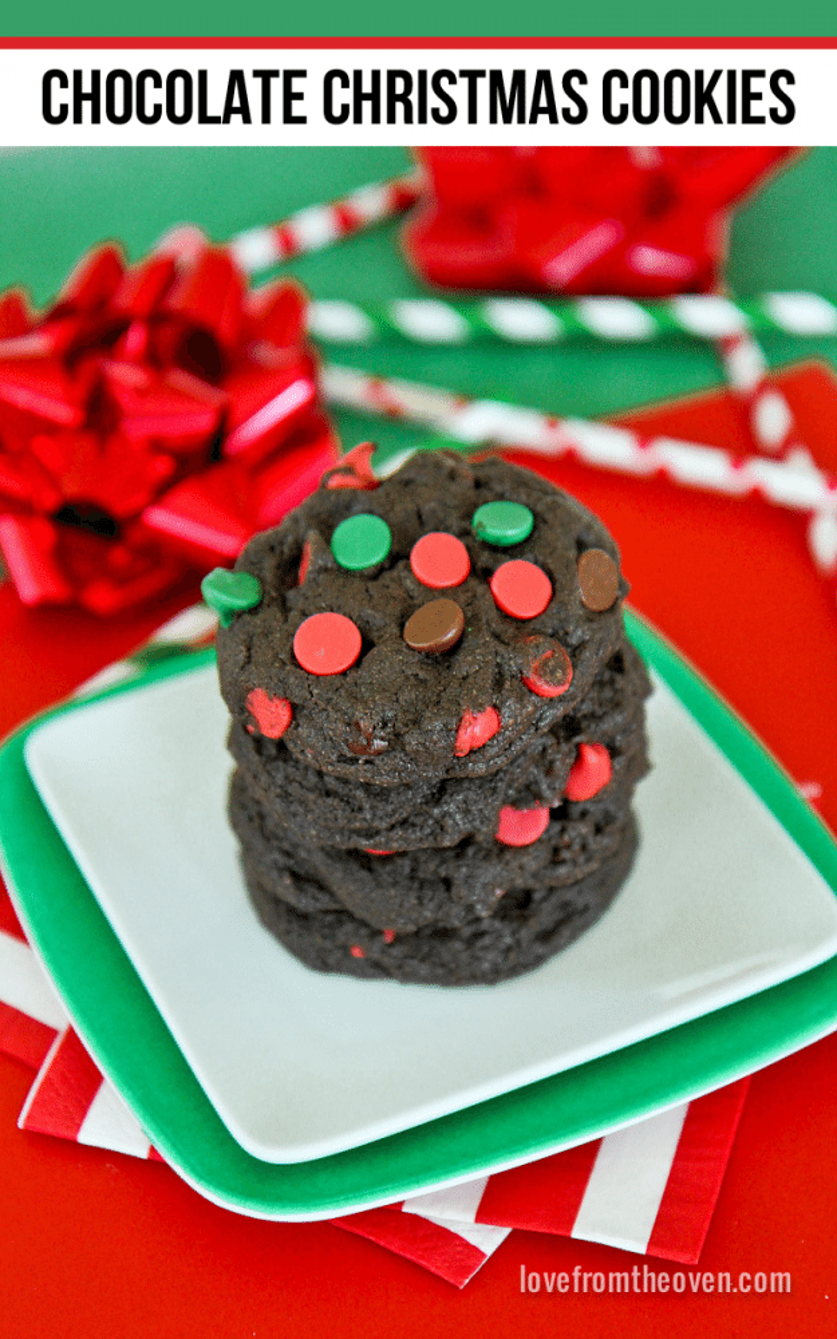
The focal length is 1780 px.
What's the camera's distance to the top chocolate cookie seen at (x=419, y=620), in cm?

Roughly 29.1 cm.

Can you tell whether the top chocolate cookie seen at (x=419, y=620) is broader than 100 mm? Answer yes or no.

No.

